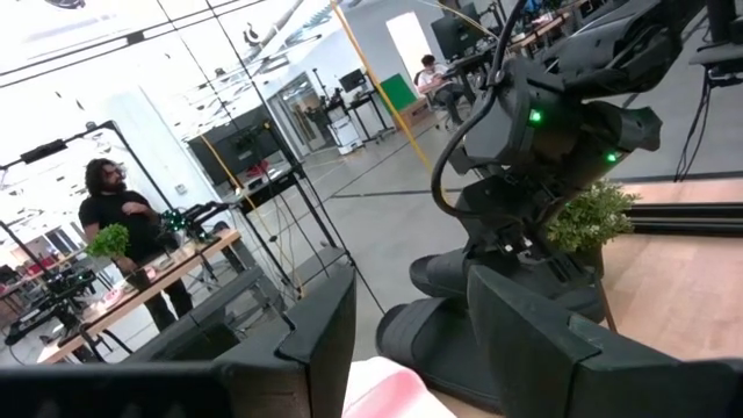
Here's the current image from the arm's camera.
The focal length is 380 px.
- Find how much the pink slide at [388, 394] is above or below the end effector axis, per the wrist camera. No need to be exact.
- down: 244 mm
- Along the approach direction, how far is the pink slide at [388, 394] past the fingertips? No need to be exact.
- ~194 mm
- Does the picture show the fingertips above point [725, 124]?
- no
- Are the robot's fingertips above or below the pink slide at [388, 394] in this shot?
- above
